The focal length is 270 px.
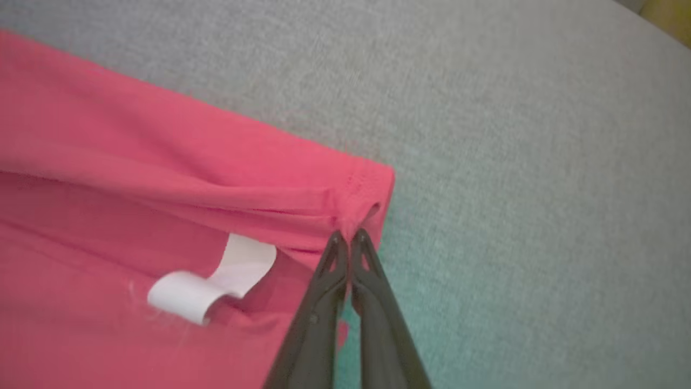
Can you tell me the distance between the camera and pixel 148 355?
0.103 m

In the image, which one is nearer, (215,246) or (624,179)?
(215,246)

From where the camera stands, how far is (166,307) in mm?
95

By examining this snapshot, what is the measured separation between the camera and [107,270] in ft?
0.343

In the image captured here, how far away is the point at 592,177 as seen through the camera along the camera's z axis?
0.500 ft

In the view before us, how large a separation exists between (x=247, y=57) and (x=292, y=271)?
112 millimetres

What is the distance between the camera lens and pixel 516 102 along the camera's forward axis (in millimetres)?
154

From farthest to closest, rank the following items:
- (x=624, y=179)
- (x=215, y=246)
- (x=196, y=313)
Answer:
(x=624, y=179) → (x=215, y=246) → (x=196, y=313)

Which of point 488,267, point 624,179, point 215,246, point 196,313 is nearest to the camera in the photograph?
point 196,313

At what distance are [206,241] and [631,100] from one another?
27.9 cm

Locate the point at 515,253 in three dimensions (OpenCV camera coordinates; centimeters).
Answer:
(8.9, 2.0, 13.8)

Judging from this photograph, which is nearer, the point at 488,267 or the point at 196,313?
the point at 196,313

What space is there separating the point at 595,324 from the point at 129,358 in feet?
0.740

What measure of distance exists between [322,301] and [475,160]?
118 mm

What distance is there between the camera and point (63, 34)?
12.9 cm

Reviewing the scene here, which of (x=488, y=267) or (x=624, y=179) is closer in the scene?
(x=488, y=267)

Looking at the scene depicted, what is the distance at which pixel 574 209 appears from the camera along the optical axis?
0.147 metres

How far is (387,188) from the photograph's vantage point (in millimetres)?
111

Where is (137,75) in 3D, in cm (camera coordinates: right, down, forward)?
(-10.4, -7.0, 12.9)

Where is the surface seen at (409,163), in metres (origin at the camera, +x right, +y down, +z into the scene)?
(0.033, -0.027, 0.138)

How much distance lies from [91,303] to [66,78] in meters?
0.101

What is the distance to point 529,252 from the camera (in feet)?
0.455

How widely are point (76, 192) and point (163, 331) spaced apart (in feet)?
0.232
